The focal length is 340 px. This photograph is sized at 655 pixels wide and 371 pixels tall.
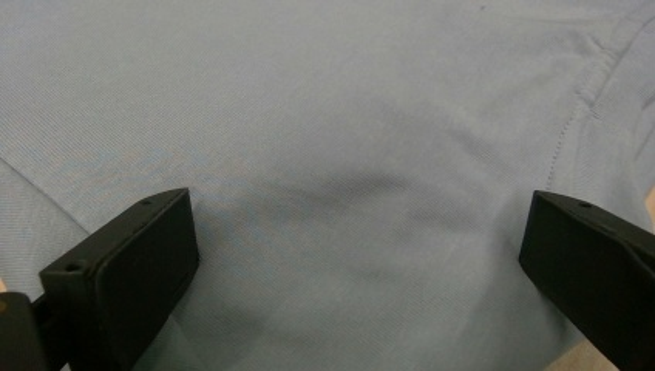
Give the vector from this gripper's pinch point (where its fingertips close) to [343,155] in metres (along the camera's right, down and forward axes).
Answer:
(-0.004, -0.018, 0.004)

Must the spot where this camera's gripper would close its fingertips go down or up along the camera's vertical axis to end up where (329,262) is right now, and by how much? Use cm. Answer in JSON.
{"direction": "down", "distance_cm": 1.8}

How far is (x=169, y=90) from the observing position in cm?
12.5

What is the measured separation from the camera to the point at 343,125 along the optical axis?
0.396ft

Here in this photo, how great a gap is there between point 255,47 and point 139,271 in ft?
0.323

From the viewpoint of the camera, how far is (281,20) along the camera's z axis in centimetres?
13.8

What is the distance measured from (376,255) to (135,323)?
7.0cm

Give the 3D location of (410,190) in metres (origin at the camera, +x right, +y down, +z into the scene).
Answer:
(0.029, 0.002, 0.118)

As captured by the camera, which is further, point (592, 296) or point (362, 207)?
point (362, 207)

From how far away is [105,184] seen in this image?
11.1cm

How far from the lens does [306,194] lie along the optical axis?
4.48 inches

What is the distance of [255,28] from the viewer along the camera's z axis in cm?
13.6

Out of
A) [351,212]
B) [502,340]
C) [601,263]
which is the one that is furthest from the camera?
[351,212]

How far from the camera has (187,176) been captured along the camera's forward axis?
11.3cm

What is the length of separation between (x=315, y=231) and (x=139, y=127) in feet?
0.238

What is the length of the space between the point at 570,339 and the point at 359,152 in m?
0.083

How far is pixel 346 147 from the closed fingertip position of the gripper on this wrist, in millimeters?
22

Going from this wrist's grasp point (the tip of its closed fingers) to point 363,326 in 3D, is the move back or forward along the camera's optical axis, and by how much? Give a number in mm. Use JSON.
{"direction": "back", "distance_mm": 24}

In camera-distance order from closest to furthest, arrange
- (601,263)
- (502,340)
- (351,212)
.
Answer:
(601,263), (502,340), (351,212)

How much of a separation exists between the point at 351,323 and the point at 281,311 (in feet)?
0.079

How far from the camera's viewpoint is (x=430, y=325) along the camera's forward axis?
0.296 feet

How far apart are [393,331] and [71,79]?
14.3cm

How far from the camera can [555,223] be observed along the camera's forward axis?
0.264ft

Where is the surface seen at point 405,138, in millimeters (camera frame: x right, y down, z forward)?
(28, -17, 123)

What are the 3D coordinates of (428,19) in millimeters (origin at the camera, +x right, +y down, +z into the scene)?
(44, -72, 145)

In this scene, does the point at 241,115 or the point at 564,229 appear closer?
the point at 564,229

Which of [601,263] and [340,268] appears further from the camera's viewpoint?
[340,268]
